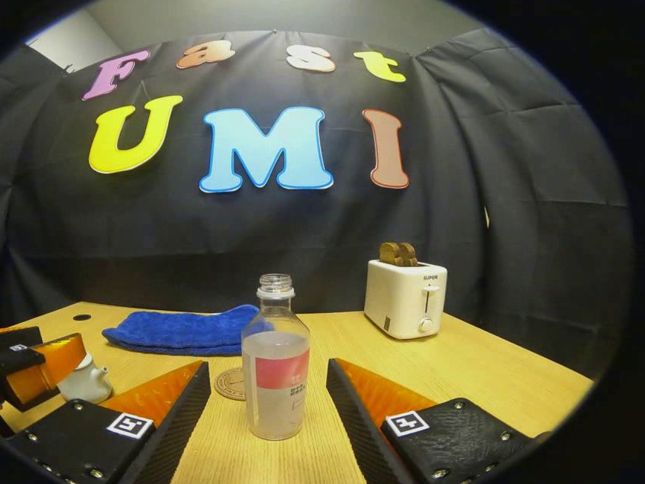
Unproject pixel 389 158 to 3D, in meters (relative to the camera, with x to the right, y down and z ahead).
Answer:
(0.212, -0.283, 0.684)

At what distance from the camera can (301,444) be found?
0.160 m

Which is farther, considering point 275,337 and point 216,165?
point 216,165

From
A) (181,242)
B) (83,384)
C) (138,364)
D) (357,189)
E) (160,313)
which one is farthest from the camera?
(357,189)

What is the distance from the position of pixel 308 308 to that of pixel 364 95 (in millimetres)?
789

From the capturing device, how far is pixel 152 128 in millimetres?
531

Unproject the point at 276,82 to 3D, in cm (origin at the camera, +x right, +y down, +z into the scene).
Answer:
(-10.8, -59.4, 63.3)

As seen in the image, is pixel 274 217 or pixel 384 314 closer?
pixel 384 314

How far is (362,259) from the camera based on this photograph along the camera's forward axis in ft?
2.186

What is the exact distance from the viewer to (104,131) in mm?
485

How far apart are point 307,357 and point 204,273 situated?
0.504 m

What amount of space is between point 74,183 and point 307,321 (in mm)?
874

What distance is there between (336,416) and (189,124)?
82.0 centimetres

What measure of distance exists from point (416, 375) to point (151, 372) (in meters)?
0.407

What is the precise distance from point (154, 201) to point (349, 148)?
1.875ft

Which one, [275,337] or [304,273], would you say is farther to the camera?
[304,273]

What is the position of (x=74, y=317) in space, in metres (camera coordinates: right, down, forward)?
(-0.639, 0.219, 0.361)

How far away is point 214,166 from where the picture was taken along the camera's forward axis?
1.910ft

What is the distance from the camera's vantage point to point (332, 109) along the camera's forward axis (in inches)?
26.03

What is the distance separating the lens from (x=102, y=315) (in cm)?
42.8

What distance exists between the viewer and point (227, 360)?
340 mm

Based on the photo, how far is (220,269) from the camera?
1.935ft

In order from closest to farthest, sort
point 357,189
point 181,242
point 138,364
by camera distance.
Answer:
point 138,364, point 181,242, point 357,189
